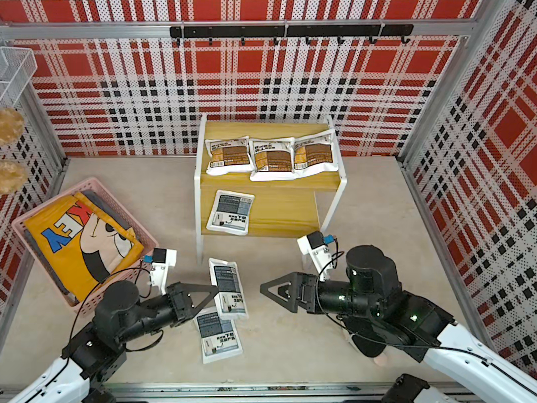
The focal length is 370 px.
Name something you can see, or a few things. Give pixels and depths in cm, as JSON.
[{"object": "yellow printed cloth", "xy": [86, 244], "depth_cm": 94.9}, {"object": "black hook rail", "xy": [273, 32], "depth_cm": 91.4}]
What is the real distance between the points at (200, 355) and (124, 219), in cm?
40.5
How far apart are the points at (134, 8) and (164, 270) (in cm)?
63.7
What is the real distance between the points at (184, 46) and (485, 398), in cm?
93.7
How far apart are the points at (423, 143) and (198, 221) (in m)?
0.829
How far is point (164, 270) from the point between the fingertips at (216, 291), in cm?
11.2
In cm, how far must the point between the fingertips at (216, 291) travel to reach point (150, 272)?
13.4
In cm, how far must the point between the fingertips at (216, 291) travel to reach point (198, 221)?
16.6
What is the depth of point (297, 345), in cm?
87.2
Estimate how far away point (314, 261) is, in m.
0.660
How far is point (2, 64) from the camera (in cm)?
90.1
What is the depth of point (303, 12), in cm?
90.7
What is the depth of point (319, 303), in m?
0.632
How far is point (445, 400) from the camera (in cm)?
61.4
